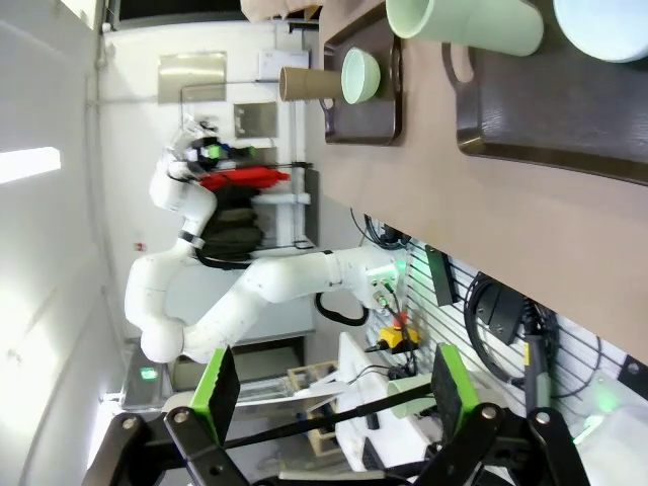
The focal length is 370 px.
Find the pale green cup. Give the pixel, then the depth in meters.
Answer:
[466, 22], 0.272 meters

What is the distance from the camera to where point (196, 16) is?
3.506m

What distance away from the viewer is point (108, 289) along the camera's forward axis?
4.018 m

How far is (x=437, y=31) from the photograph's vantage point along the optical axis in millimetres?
280

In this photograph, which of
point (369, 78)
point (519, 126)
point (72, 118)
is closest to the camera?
point (519, 126)

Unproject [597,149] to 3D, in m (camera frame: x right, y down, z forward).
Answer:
(0.261, -0.099, 0.279)

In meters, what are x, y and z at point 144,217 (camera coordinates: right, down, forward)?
(-2.240, -0.411, 4.073)

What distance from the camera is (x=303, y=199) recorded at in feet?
14.777

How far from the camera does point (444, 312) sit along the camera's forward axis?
0.821 meters

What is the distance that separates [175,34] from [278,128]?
174.1 cm

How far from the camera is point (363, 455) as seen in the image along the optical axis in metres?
1.194

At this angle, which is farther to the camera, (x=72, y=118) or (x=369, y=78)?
(x=72, y=118)

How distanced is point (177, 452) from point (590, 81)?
41.5cm

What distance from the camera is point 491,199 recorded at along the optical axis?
0.450 m

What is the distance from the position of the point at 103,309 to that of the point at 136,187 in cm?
149.2

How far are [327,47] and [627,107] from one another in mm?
825

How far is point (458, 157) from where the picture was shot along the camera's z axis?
0.504 metres

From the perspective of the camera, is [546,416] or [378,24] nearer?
[546,416]
